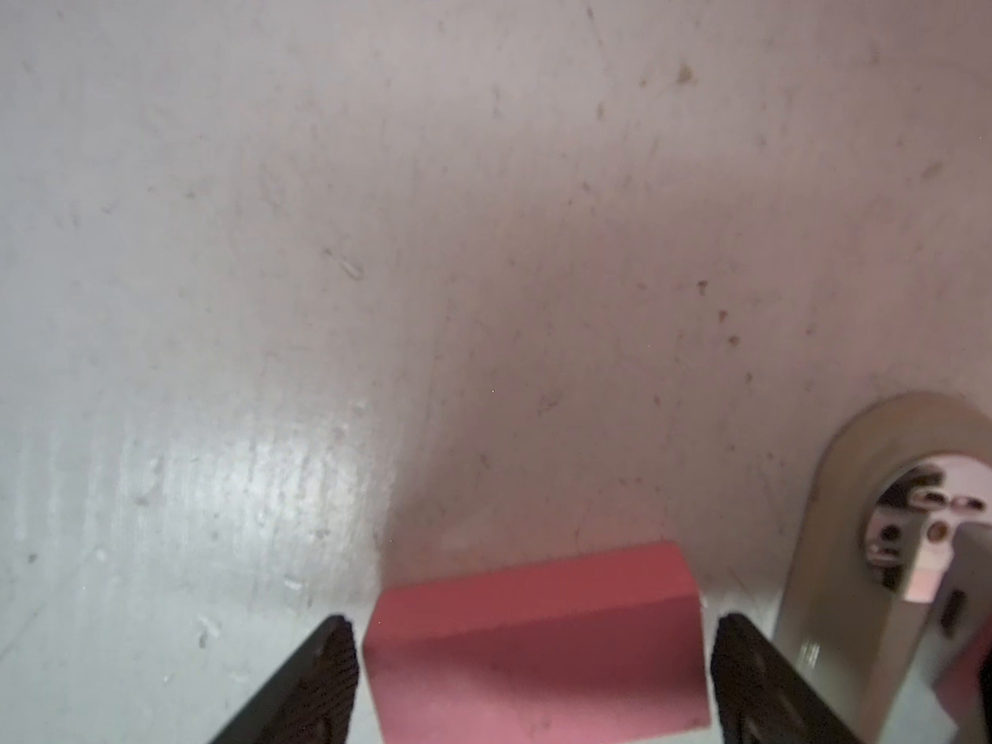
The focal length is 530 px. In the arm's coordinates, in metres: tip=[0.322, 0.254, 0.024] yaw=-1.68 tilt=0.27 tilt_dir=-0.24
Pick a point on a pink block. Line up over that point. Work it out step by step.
Pink block: pixel (536, 676)
Going straight down, the gripper lands at: (547, 644)
Gap right in the picture ≈ -0.003 m
Gap up in the picture ≈ -0.004 m
Picture right, in the arm's axes = (cos(yaw), sin(yaw)) = (cos(-1.68), sin(-1.68)) = (-0.109, -0.994)
Picture up, in the arm's axes = (-sin(yaw), cos(yaw)) = (0.994, -0.109)
Move = gap right × picture right + gap up × picture up = -0.003 × (-0.109, -0.994) + (-0.004) × (0.994, -0.109) = (-0.004, 0.003) m
Target = tip + move = (0.322, 0.254) + (-0.004, 0.003) = (0.318, 0.257) m
Length of the move = √((-0.004)² + 0.003²) = 0.005 m
Already lined up (within 0.02 m)? 0.005 < 0.02, so yes
